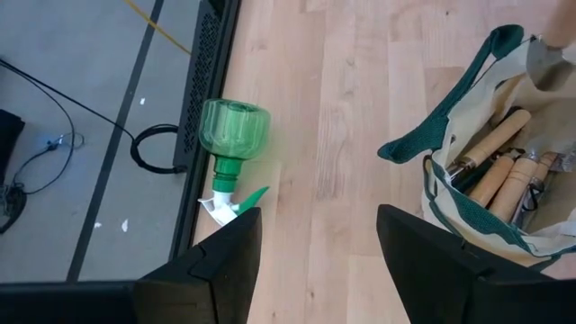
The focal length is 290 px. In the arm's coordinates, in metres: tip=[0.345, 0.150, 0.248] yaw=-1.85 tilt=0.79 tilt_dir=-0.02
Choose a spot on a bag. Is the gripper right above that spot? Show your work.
Bag: pixel (482, 95)
Spot straight below the gripper: (356, 266)
Error right in the image ≈ 0.118 m
Error up in the image ≈ 0.116 m
Image right, in the arm's axes = (cos(yaw), sin(yaw)) = (cos(-1.85), sin(-1.85)) = (-0.276, -0.961)
Image up, in the arm's axes = (-sin(yaw), cos(yaw)) = (0.961, -0.276)
Move = error right · image right + error up · image up = 0.118 · (-0.276, -0.961) + 0.116 · (0.961, -0.276) = (0.079, -0.145) m
New position = tip + move = (0.345, 0.150) + (0.079, -0.145) = (0.424, 0.005) m
Length of the move = √(0.079² + (-0.145)²) = 0.165 m
Lined up (within 0.02 m)? 0.165 ≥ 0.02, so no
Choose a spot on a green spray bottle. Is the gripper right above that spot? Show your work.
Green spray bottle: pixel (235, 121)
Spot straight below the gripper: (356, 266)
Error right in the image ≈ -0.122 m
Error up in the image ≈ 0.161 m
Image right, in the arm's axes = (cos(yaw), sin(yaw)) = (cos(-1.85), sin(-1.85)) = (-0.276, -0.961)
Image up, in the arm's axes = (-sin(yaw), cos(yaw)) = (0.961, -0.276)
Move = error right · image right + error up · image up = -0.122 · (-0.276, -0.961) + 0.161 · (0.961, -0.276) = (0.188, 0.073) m
New position = tip + move = (0.345, 0.150) + (0.188, 0.073) = (0.533, 0.223) m
Length of the move = √(0.188² + 0.073²) = 0.202 m
Lined up (within 0.02 m)? 0.202 ≥ 0.02, so no
